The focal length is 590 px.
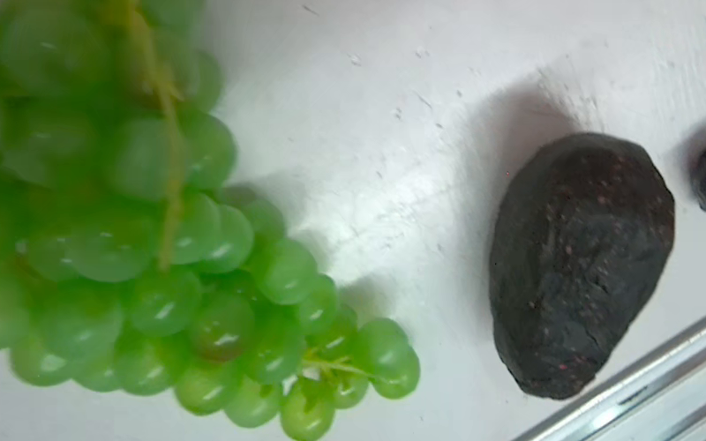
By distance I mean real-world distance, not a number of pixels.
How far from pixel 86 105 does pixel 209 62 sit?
1.32 inches

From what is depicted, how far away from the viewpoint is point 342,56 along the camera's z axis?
194 mm

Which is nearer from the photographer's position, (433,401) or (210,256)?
(210,256)

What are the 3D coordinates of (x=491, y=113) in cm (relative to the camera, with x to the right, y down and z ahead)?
(5.1, -3.6, 20.6)

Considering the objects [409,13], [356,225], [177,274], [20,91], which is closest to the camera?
[20,91]

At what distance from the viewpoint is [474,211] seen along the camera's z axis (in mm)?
219

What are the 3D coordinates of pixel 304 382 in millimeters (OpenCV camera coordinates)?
(-13, 49, 212)

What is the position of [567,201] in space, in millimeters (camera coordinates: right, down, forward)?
(65, -5, 171)

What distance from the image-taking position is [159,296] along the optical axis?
166 millimetres

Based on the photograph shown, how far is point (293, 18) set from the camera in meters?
0.188

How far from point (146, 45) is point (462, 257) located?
5.18 inches

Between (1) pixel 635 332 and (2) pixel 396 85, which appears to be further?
(1) pixel 635 332

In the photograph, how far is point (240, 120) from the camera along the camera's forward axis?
0.650 ft

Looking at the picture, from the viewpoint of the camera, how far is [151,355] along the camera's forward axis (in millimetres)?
176

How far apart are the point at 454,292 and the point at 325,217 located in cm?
5.8

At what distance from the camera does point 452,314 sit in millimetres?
233

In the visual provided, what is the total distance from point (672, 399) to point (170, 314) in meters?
0.226

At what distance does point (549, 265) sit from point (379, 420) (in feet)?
0.338

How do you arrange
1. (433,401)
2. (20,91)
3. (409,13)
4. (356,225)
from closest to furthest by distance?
(20,91), (409,13), (356,225), (433,401)

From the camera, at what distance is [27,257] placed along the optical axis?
15.9cm

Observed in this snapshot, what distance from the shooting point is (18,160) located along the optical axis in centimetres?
14.1

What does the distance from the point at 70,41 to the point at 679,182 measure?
0.702 feet

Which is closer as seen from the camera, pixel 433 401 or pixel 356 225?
pixel 356 225
